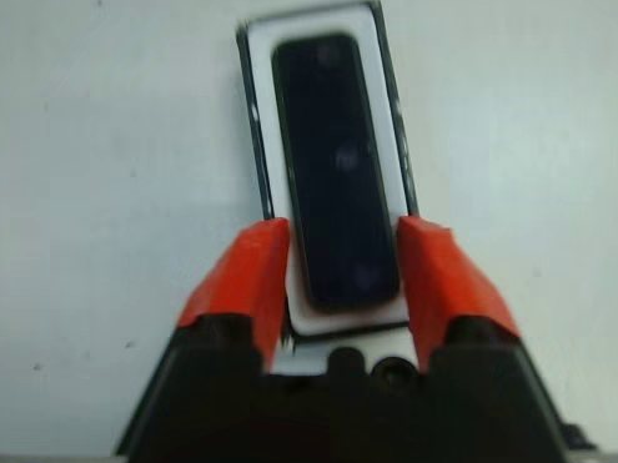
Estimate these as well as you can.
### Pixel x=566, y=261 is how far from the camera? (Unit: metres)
roughly 0.126 metres

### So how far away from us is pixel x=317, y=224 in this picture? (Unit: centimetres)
roughly 12.0 centimetres

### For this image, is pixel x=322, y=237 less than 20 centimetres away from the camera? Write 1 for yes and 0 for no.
1

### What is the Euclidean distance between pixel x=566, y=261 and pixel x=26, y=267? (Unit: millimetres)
roughly 200 millimetres

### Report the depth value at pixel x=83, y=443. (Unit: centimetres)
roughly 13.8 centimetres

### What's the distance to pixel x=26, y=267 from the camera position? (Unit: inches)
roughly 5.9 inches

